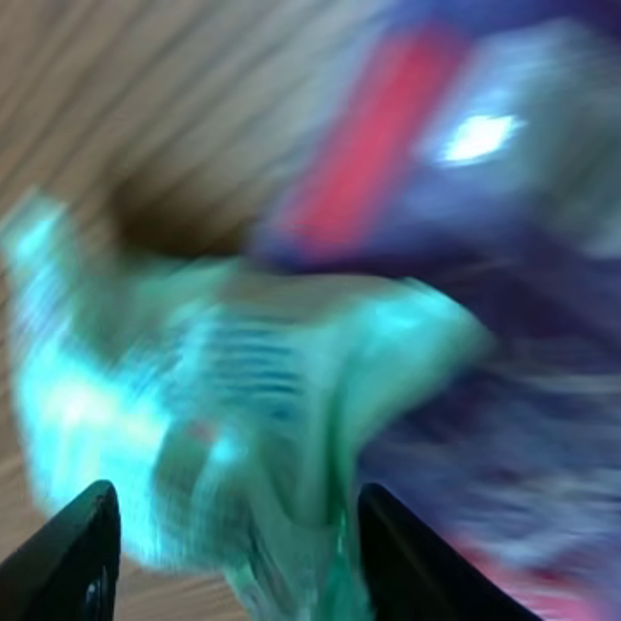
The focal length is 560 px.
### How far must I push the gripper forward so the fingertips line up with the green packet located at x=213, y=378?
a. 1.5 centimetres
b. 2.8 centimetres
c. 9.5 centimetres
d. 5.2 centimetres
d

